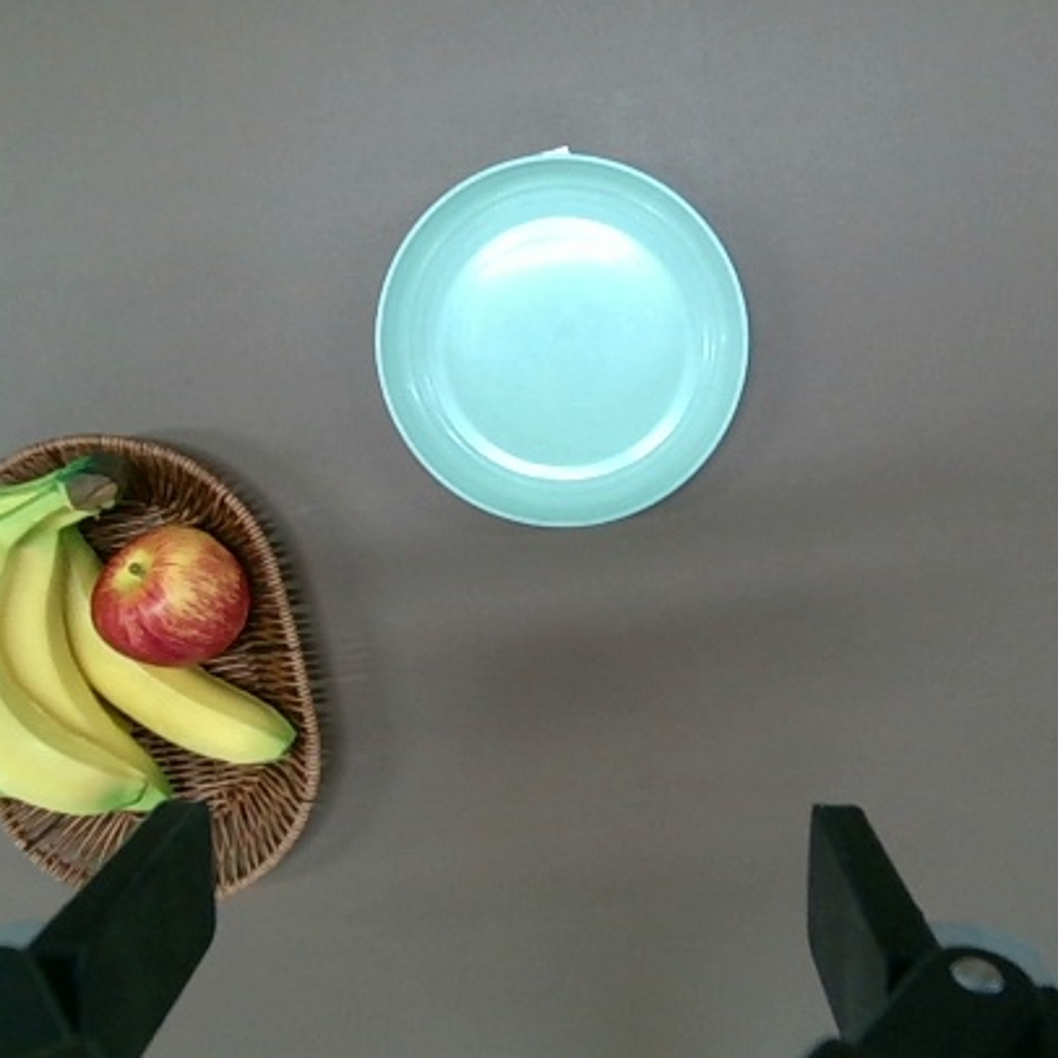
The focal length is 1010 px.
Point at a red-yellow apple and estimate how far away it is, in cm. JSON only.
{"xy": [173, 600], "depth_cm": 52.1}
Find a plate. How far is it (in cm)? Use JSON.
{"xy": [561, 329], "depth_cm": 55.1}
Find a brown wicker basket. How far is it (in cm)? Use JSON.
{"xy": [261, 803], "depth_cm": 58.4}
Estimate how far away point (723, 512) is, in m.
0.568
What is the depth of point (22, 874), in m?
0.622
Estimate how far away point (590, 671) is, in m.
0.585
